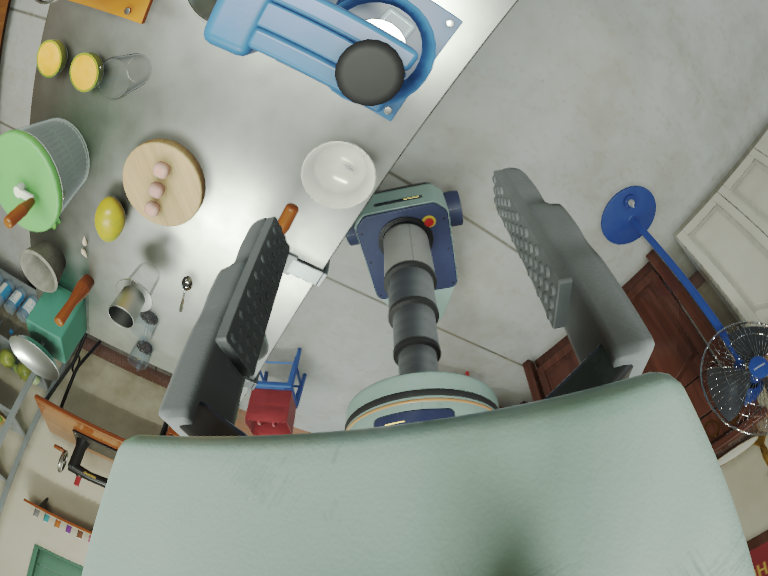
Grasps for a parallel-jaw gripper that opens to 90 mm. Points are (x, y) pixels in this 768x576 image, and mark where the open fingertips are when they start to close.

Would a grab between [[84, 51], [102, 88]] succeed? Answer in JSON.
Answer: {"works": true}

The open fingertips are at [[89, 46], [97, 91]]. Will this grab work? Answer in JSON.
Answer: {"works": true}

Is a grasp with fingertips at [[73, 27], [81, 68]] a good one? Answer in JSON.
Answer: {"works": false, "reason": "misses"}

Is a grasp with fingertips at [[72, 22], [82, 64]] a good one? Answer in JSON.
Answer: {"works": false, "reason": "misses"}

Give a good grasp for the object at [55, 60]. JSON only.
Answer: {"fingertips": [[56, 33], [61, 77]]}

